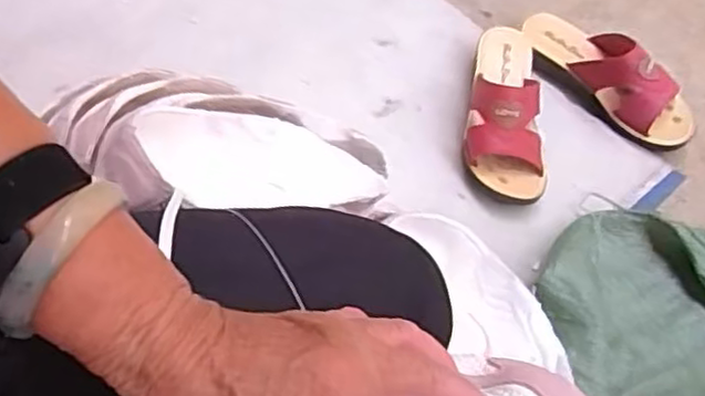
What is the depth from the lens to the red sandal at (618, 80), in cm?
87.4
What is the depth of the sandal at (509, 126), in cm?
84.1
